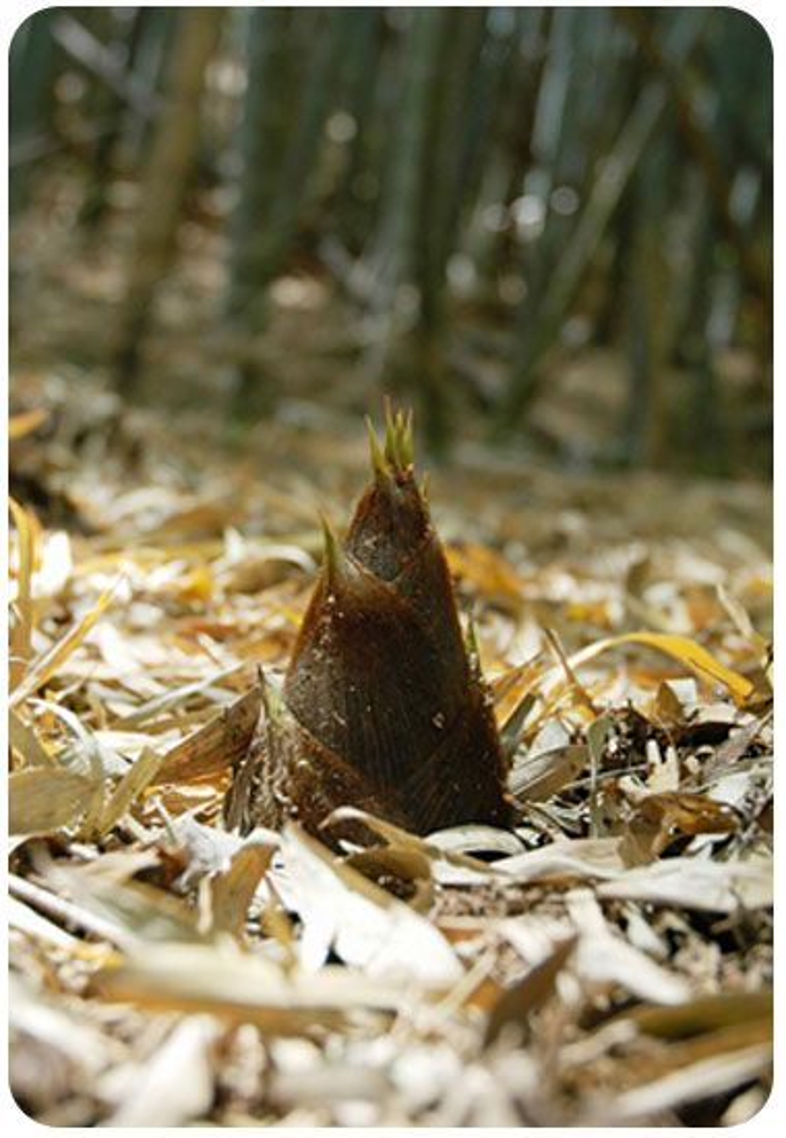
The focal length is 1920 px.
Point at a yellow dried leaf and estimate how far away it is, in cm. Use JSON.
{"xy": [679, 654], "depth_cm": 88.6}
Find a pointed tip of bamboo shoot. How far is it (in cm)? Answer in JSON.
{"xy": [331, 555], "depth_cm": 75.0}
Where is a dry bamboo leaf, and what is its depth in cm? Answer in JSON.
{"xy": [243, 987], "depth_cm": 59.7}
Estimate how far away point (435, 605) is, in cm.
76.8
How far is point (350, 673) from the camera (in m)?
0.754
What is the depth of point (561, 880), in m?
0.699
